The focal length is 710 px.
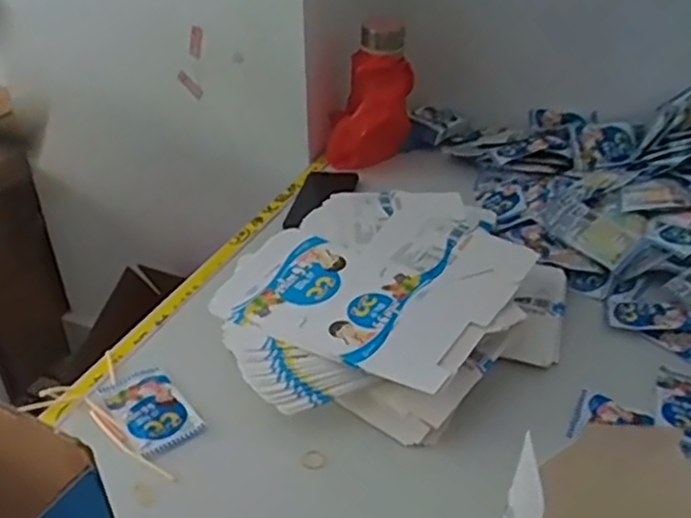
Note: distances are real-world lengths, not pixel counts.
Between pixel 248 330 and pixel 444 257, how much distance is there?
225 mm

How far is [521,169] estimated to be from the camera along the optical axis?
1022mm

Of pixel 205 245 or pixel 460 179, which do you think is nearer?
pixel 460 179

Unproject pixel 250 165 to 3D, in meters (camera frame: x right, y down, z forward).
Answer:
(-0.154, -0.153, 1.159)

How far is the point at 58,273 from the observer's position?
156.0 centimetres

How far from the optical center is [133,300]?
52.31 inches

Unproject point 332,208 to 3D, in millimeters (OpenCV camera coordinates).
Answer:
(-15, -60, 846)

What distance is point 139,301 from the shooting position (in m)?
1.332

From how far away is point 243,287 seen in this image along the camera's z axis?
28.94 inches

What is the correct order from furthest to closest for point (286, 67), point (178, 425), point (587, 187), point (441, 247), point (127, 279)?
point (127, 279)
point (286, 67)
point (587, 187)
point (441, 247)
point (178, 425)

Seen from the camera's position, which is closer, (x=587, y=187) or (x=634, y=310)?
(x=634, y=310)

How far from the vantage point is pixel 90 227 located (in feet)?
4.741

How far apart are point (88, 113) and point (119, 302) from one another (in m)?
0.350

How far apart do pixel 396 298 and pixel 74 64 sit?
2.740ft

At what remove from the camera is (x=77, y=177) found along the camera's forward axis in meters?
1.378

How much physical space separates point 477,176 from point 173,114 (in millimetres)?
515

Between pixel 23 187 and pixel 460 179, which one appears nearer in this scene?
pixel 460 179

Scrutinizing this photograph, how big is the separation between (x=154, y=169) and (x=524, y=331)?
0.811 metres

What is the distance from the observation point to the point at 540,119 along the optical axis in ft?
3.719

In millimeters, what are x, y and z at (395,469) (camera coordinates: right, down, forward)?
(44, 188, 635)

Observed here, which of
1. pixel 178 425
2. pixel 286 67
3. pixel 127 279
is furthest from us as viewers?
pixel 127 279

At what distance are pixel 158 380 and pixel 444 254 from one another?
12.85 inches

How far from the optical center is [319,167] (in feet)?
3.662
